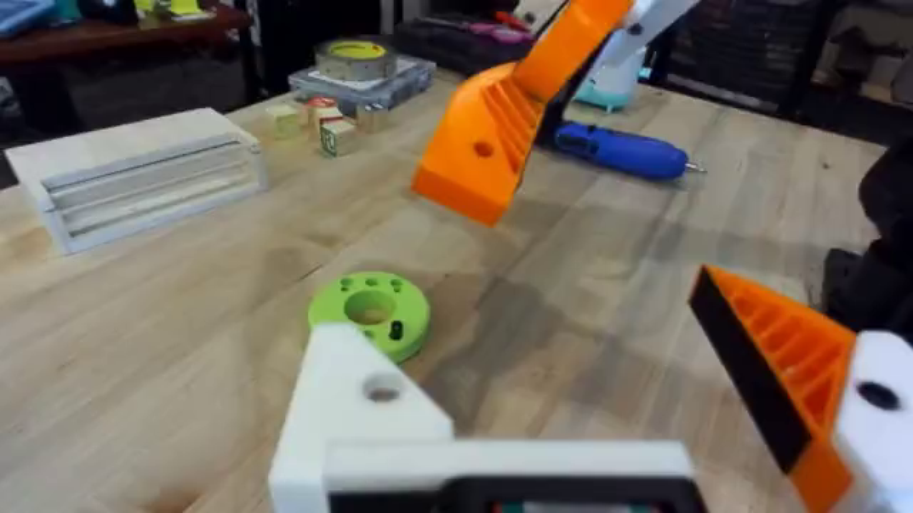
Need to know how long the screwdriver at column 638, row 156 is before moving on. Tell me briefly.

The actual length of the screwdriver at column 638, row 156 is close to 0.196 m.

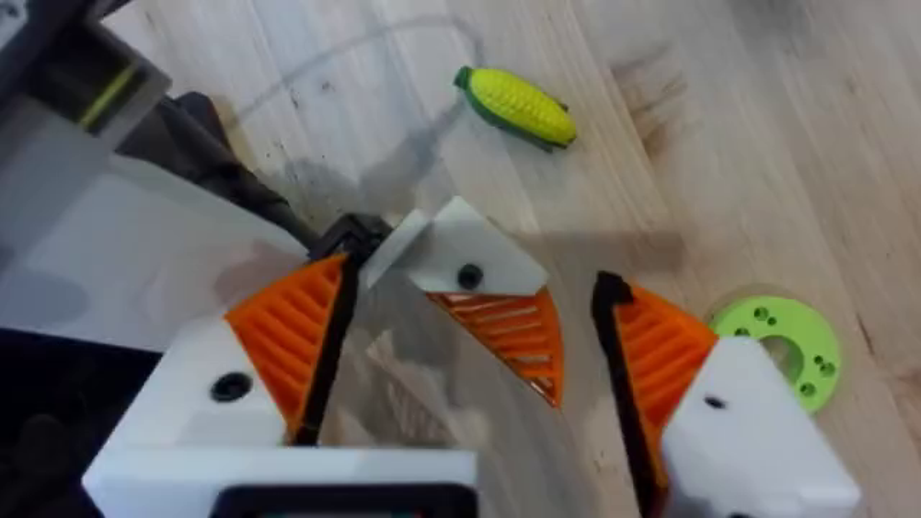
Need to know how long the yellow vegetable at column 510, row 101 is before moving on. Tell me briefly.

The actual length of the yellow vegetable at column 510, row 101 is close to 0.093 m.

